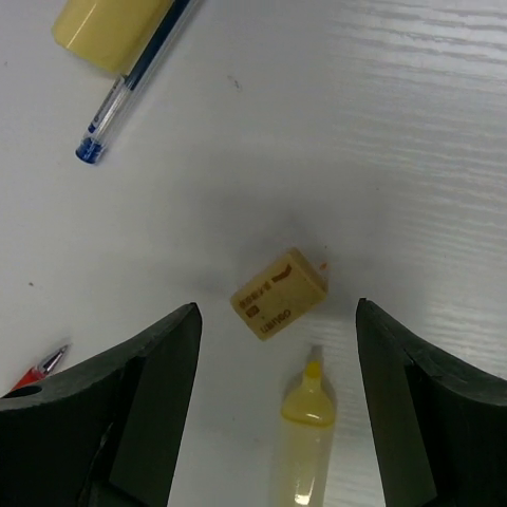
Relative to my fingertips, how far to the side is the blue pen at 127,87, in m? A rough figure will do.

Left: 0.06 m.

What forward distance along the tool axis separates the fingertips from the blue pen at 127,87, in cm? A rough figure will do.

7 cm.

